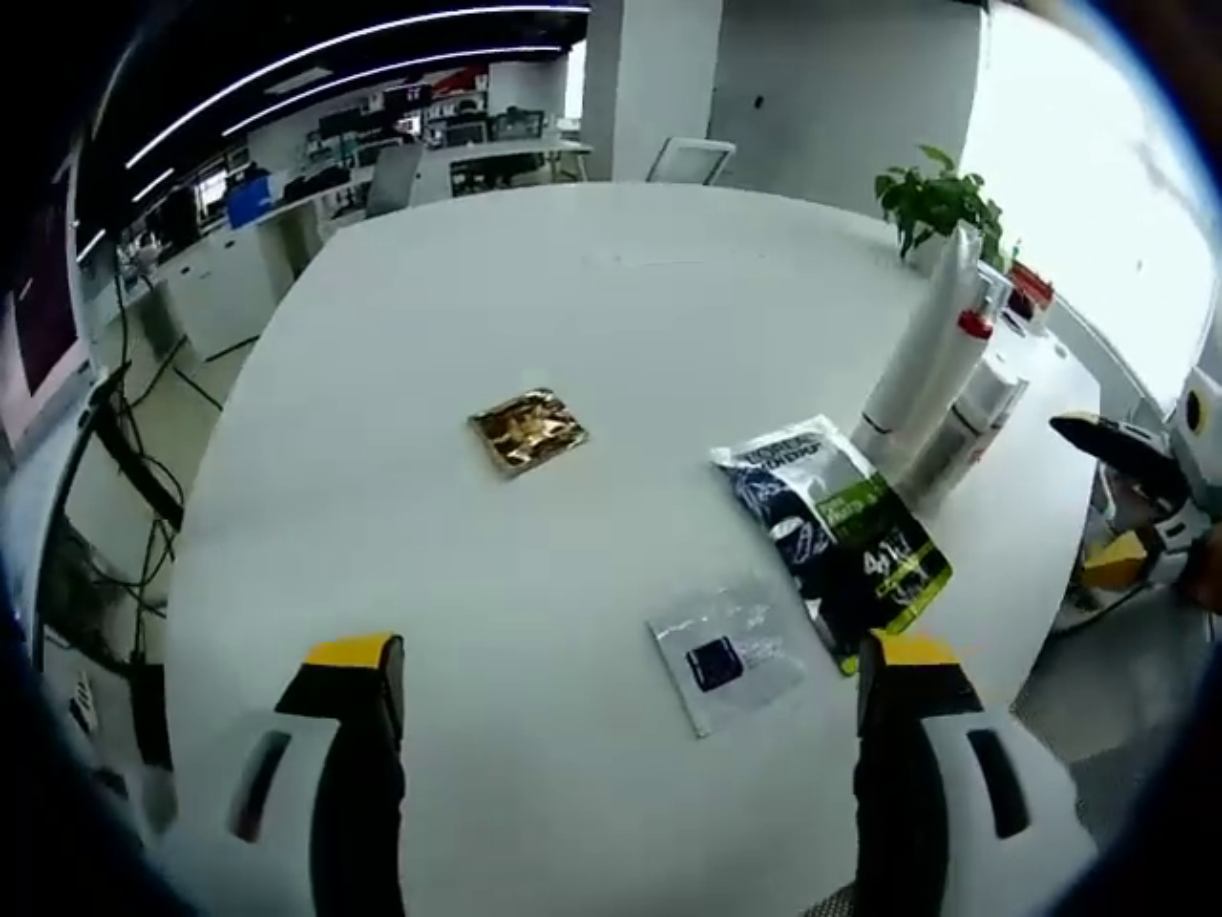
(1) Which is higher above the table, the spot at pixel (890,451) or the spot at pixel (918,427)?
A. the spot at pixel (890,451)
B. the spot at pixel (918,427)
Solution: B. the spot at pixel (918,427)
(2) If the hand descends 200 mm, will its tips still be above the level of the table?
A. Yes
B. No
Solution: B. No
